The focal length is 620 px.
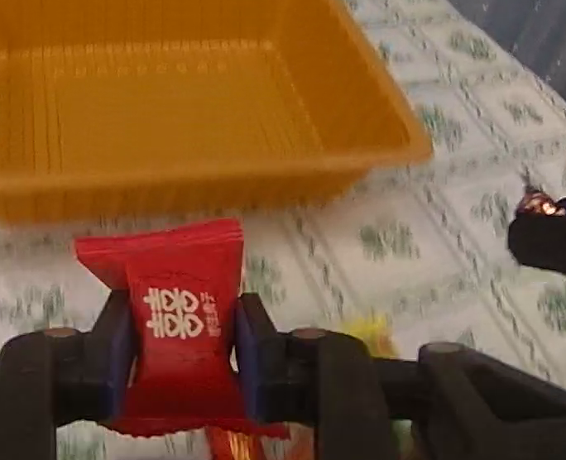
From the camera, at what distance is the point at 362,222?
1.228 ft

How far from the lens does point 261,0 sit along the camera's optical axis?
17.26 inches

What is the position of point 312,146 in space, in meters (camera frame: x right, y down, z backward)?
(0.020, -0.054, -0.405)

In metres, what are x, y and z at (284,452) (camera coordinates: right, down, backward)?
(0.003, 0.099, -0.262)

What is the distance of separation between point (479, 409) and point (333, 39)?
0.354m

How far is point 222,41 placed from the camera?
450 mm

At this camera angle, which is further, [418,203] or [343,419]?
[418,203]

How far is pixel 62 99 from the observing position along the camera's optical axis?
1.248 ft

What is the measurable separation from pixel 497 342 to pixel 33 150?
297 mm

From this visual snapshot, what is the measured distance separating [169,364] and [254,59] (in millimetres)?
351

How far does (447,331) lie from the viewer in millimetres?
336

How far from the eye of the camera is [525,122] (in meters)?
0.486

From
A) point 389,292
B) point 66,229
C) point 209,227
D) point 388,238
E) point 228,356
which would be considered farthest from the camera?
point 388,238

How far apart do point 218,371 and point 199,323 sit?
1.2 cm

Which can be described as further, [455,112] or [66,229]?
[455,112]

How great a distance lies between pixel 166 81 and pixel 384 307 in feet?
0.698

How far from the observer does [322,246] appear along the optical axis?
0.356 m

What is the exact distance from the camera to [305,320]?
322mm

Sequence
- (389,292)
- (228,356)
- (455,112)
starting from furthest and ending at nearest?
1. (455,112)
2. (389,292)
3. (228,356)

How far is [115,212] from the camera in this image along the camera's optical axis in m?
0.321

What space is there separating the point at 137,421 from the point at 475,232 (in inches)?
11.96

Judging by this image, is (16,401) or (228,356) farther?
(228,356)

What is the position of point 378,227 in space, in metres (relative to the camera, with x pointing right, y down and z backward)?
(0.059, -0.001, -0.376)
